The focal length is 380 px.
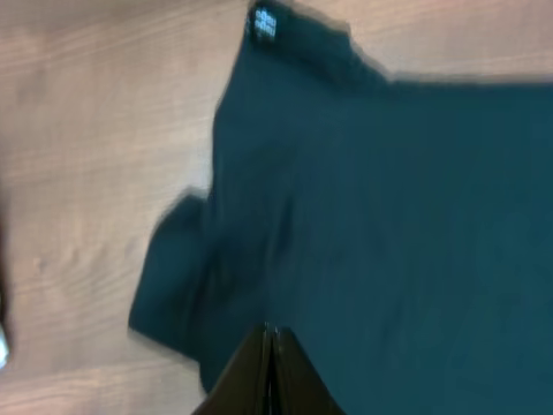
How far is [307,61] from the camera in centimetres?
41.7

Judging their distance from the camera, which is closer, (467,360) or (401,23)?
(467,360)

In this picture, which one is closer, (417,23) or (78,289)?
(78,289)

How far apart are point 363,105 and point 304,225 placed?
0.148 metres

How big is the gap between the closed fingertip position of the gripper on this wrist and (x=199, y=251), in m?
0.297

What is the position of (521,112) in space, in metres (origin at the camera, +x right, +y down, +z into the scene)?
(0.276, -0.107, 0.421)

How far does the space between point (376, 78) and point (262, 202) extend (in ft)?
0.619

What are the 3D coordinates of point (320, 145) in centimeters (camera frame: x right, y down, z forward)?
(4.8, -6.7, 40.7)

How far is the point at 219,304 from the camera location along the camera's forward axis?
1.244 feet

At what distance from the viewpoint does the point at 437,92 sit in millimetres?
419

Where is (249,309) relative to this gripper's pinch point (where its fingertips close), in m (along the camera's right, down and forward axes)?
(-0.026, 0.070, 0.285)

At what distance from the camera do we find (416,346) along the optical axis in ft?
1.249

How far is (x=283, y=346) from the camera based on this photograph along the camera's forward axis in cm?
7.7

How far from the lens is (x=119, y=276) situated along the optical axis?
0.387m

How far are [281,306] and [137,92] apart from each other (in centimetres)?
27.6

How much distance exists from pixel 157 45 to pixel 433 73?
0.311 m

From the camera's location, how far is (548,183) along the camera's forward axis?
412mm

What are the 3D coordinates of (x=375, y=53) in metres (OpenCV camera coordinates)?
(0.111, -0.173, 0.421)

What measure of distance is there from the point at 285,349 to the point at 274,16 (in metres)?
0.416

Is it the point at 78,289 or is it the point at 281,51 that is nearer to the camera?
the point at 78,289

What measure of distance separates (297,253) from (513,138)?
0.273 metres

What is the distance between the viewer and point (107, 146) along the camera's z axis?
0.399 m

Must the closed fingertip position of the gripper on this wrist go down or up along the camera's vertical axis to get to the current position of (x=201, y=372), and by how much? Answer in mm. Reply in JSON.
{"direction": "down", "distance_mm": 135}

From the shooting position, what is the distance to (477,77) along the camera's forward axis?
1.389 ft

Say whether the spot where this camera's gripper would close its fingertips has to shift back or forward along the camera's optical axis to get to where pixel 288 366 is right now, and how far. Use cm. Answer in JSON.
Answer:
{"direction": "back", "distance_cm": 2.6}
